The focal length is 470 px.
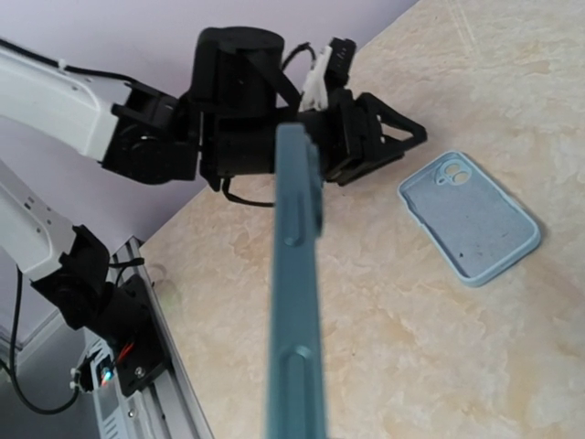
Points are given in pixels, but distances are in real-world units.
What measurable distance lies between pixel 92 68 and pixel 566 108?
23.82 inches

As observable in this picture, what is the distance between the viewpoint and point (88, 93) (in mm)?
345

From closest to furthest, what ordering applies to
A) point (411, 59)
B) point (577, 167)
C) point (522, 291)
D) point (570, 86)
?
point (522, 291) → point (577, 167) → point (570, 86) → point (411, 59)

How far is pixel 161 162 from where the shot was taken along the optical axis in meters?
0.375

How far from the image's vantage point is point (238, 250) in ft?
1.841

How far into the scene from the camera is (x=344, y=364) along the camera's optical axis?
1.221 feet

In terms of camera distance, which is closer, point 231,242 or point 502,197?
point 502,197

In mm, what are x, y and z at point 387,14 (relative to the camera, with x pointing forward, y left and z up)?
(794, -180, 372)

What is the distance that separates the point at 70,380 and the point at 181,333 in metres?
0.199

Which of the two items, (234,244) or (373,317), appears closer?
(373,317)

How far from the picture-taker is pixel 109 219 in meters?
0.722

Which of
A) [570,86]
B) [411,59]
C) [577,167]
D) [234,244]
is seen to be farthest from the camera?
[411,59]

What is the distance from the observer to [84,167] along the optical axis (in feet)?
2.200

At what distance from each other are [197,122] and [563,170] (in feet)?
1.036

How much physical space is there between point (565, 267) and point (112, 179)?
0.619 metres

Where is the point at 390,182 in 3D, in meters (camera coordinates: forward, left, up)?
(0.489, -0.109, 0.040)

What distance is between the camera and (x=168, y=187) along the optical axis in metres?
0.742

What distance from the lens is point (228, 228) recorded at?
60.5 centimetres

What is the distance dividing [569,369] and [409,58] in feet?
1.628

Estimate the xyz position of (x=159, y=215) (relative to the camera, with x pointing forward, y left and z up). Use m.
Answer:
(0.756, 0.212, 0.007)

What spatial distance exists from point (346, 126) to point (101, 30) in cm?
42.8

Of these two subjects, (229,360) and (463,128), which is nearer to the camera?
(229,360)

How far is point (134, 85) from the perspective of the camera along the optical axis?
389 mm
